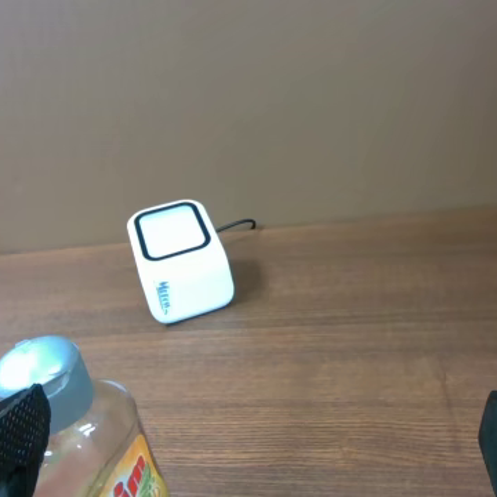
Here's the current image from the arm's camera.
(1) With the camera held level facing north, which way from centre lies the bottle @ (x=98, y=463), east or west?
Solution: west
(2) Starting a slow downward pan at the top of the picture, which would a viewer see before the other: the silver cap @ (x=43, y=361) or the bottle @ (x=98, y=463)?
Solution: the silver cap
